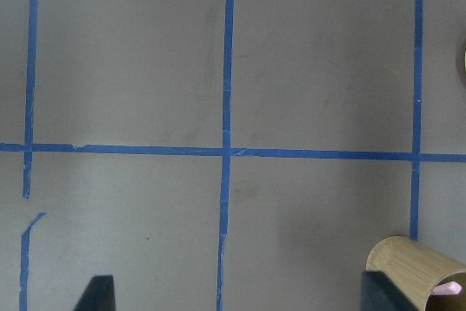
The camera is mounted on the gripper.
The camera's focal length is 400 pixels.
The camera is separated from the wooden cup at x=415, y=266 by 416 mm.
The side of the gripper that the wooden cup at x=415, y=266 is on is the right.
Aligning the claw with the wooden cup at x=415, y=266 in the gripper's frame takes 205 mm right and 101 mm down.
